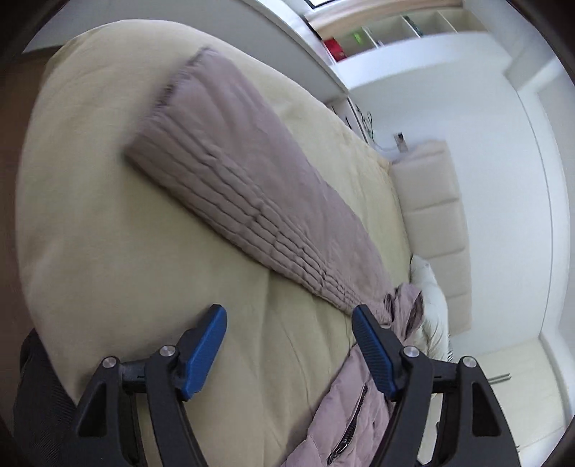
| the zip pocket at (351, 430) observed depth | 18.8 cm |
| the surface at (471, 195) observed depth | 134.2 cm |
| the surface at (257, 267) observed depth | 14.9 cm |
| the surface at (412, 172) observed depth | 149.2 cm |
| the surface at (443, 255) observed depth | 146.8 cm |
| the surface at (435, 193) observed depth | 143.0 cm |
